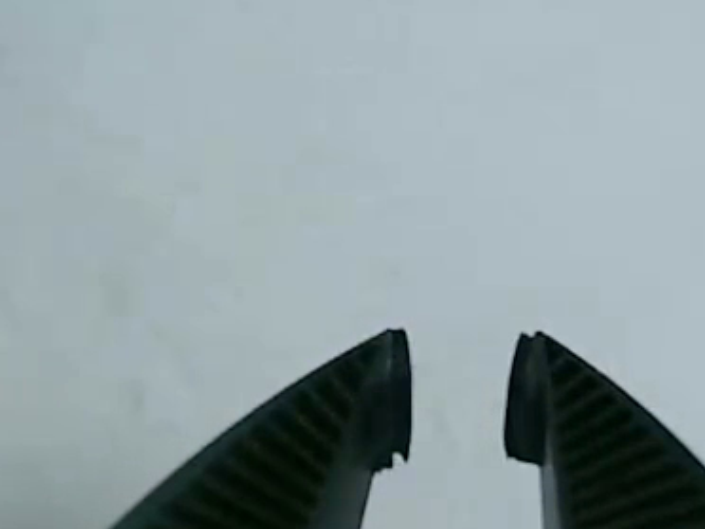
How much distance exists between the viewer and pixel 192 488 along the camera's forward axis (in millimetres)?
102

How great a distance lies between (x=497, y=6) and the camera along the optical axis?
339 millimetres

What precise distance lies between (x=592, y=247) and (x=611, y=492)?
8.51 inches

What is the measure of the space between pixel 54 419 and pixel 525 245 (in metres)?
0.167

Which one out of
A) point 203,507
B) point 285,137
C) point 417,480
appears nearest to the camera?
point 203,507

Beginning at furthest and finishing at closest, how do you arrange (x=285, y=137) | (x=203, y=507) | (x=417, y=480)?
(x=285, y=137) → (x=417, y=480) → (x=203, y=507)

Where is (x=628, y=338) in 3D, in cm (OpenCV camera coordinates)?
(9.6, 2.6, 29.0)

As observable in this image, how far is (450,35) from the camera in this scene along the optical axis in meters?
0.335

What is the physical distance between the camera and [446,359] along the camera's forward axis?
29.1 cm

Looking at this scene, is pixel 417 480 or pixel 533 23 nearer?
pixel 417 480

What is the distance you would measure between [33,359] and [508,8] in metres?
0.217

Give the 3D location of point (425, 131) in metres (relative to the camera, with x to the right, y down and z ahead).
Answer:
(0.027, -0.050, 0.321)

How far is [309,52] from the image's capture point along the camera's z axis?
0.334m

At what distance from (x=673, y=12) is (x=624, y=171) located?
0.077 metres

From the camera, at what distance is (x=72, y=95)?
330 mm

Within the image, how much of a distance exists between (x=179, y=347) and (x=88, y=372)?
0.029 meters

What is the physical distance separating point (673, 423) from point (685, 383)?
1.5 cm

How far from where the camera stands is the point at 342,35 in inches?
13.24

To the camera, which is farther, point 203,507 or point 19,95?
point 19,95

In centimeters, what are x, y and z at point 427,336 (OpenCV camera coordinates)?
(2.6, 2.5, 29.4)

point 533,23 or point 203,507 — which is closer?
point 203,507

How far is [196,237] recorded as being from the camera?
12.18 inches

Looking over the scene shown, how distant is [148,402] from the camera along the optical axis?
0.290m
